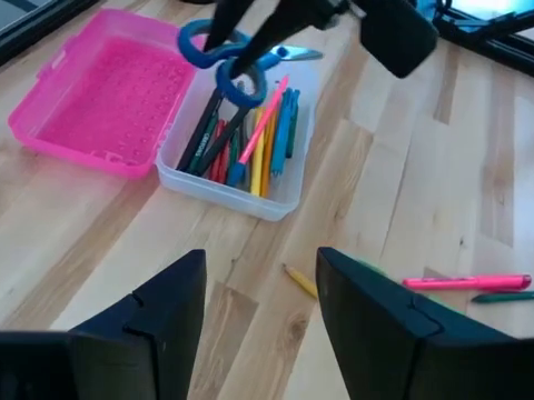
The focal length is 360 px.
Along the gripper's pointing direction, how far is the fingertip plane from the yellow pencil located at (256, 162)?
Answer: About 253 mm.
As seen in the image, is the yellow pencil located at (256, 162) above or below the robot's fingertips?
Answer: Above.
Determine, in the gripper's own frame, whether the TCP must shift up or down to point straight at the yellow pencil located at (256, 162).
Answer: Down.
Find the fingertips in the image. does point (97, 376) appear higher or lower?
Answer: Lower.
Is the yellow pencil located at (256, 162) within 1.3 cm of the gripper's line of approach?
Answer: no
